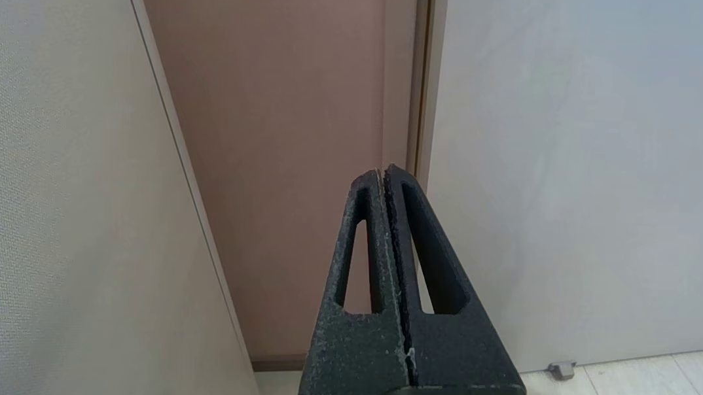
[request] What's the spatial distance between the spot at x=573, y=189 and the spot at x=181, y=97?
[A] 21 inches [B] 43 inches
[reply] [A] 21 inches
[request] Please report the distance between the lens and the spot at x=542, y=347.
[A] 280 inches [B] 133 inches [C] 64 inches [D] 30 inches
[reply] [D] 30 inches
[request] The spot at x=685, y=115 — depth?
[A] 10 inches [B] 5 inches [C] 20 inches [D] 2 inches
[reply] [C] 20 inches
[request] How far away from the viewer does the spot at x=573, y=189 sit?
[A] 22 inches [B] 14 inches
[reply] [A] 22 inches
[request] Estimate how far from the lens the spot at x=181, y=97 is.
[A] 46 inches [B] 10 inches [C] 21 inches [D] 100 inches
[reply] [C] 21 inches
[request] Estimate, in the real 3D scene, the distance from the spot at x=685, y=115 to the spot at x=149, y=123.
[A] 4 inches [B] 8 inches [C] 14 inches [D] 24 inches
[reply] [D] 24 inches
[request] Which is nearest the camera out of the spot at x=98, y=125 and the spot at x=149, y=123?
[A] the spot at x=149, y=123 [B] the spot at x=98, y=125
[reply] [B] the spot at x=98, y=125
